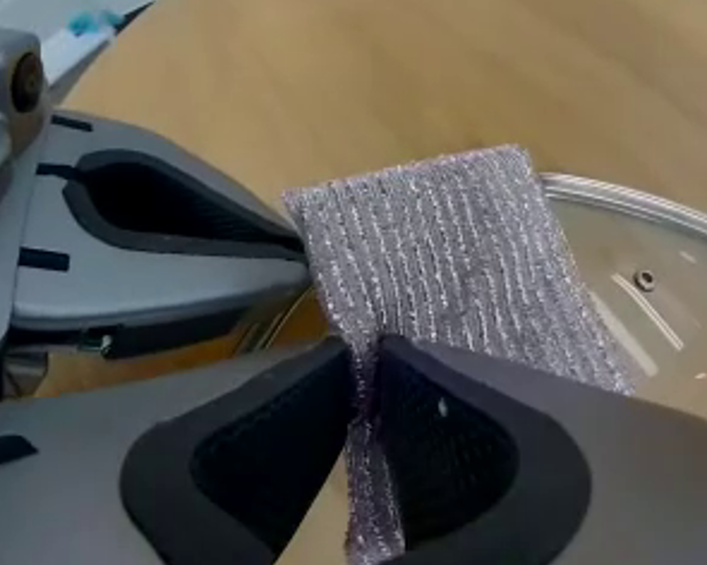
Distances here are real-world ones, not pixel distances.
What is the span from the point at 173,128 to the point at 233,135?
0.05 m

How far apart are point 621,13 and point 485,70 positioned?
0.493ft

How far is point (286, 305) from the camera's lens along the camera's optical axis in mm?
138

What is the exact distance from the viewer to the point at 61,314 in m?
0.08

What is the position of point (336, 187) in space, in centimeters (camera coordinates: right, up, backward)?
(-0.6, 3.2, -12.0)

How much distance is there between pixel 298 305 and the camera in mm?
168

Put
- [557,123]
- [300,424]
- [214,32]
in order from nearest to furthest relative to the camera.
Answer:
[300,424] → [557,123] → [214,32]

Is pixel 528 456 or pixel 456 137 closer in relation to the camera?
pixel 528 456

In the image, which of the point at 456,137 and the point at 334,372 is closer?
the point at 334,372

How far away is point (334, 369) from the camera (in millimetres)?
106

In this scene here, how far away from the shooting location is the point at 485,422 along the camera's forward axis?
0.07 metres

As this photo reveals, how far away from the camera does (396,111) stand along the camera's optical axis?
194mm

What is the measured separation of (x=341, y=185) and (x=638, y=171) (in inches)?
6.48

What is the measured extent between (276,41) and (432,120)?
150 millimetres

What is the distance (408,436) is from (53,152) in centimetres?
13.8

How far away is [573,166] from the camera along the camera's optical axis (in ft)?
0.55

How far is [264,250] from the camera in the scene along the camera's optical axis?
128 millimetres

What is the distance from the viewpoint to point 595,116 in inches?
6.77

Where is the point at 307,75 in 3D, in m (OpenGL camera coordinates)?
(-0.032, 0.139, -0.216)

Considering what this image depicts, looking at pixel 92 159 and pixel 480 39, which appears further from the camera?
pixel 480 39

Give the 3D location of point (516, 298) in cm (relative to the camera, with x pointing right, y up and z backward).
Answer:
(5.4, -0.7, -11.7)

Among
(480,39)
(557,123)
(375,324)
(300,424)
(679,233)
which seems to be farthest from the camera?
(480,39)

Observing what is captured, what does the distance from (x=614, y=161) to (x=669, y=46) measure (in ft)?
0.46
